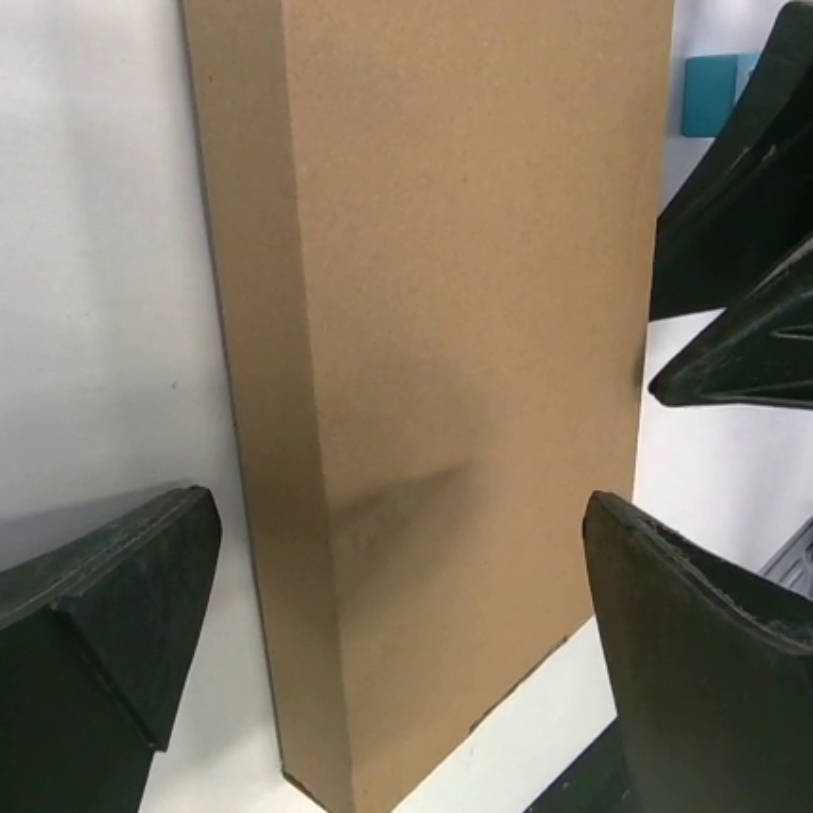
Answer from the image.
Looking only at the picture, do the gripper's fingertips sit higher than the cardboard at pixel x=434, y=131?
no

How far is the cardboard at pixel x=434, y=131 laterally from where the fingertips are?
right: 0.7 centimetres

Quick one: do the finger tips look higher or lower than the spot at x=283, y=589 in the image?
higher

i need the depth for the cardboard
13.5 centimetres

